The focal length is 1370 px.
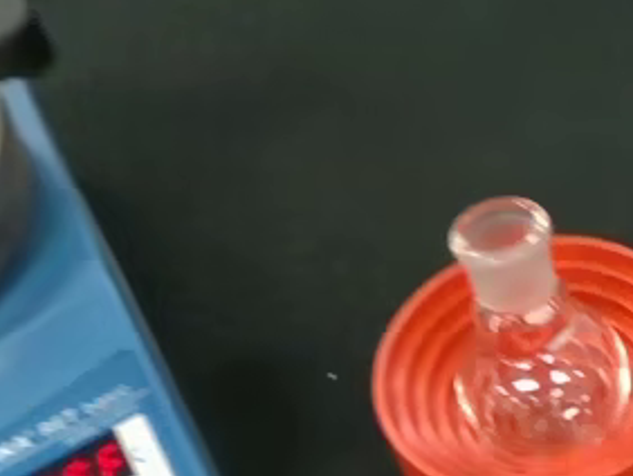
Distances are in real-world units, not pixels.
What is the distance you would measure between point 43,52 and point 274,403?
13.3cm

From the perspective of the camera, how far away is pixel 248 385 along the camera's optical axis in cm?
46.7

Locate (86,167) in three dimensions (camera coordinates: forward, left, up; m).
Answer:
(0.561, 0.090, 0.028)

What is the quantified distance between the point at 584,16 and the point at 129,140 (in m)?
0.189

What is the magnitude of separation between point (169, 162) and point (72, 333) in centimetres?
14.2

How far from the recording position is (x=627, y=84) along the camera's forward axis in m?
0.512

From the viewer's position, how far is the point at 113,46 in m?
0.608

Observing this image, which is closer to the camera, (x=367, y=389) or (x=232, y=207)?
(x=367, y=389)

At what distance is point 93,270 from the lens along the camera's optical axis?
1.431 ft

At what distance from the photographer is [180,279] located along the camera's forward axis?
0.507m

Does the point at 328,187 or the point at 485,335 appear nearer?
the point at 485,335

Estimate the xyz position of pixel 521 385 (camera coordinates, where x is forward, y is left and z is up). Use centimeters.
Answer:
(37.6, -5.7, -4.1)

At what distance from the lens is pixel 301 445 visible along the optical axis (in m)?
0.444

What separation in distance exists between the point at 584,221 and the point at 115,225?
180mm

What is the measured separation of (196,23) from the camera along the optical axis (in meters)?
0.604

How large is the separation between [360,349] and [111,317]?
88 millimetres

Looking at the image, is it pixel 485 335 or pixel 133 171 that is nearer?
pixel 485 335

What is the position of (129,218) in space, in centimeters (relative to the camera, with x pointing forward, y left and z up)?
(53.5, 7.1, 0.7)

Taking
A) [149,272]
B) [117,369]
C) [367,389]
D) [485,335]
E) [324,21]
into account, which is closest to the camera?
[485,335]

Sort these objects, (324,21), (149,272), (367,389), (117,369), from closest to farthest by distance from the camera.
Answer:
(117,369)
(367,389)
(149,272)
(324,21)

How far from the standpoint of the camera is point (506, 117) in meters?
0.517

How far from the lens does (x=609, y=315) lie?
0.401 m

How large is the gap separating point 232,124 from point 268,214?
0.055 metres
